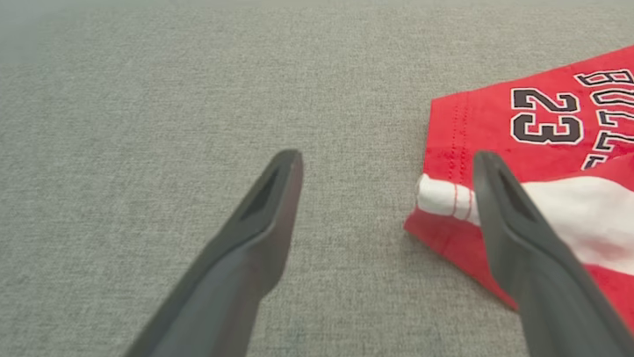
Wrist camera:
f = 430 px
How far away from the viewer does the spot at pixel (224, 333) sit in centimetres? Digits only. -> 7.1
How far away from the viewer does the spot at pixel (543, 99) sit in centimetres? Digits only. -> 19.6
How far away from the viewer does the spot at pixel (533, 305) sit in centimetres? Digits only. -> 7.1
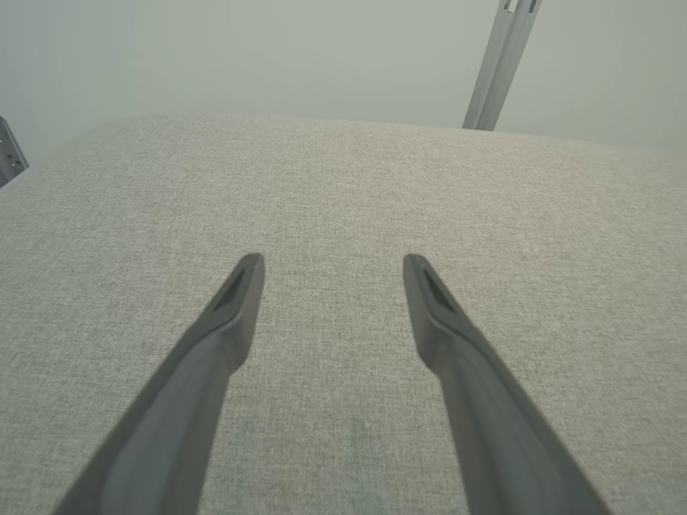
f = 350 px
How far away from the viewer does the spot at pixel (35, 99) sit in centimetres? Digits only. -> 63.8
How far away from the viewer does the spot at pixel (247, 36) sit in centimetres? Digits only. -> 59.2
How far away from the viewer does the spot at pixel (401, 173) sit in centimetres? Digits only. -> 30.6
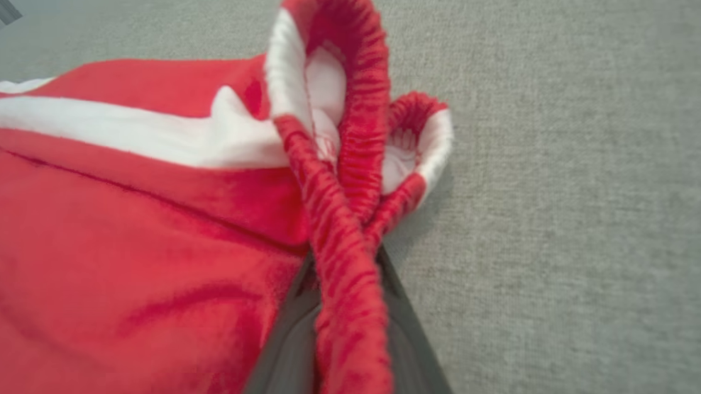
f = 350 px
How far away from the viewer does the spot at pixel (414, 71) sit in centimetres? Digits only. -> 13.4
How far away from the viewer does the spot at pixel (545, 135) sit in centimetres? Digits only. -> 10.5
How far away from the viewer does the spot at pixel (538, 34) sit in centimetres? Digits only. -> 13.1
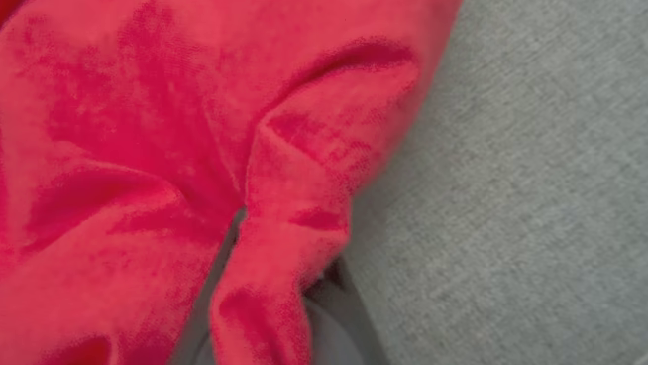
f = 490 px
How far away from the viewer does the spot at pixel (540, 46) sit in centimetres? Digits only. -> 12.7
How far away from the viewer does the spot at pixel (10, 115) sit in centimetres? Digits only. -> 10.4
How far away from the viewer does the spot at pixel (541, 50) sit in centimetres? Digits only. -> 12.6
